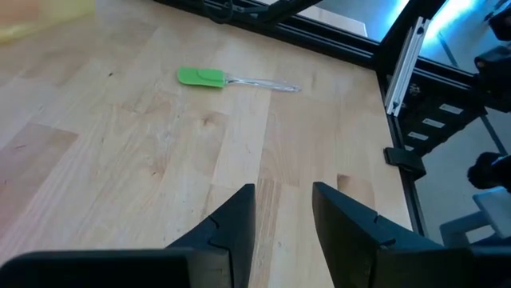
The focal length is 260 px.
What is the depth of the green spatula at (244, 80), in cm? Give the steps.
Actual size ≈ 17.1 cm
Edge pixels: (177, 74), (296, 86)
Apparent size = √((296 − 177)² + (86 − 74)²) = 120 px
Distance from the camera = focal length × actual size ÷ apparent size = 260 × 17.1 ÷ 120 = 37.0 cm
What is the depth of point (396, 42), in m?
0.431
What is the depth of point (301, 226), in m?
0.259
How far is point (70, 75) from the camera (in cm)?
30.0
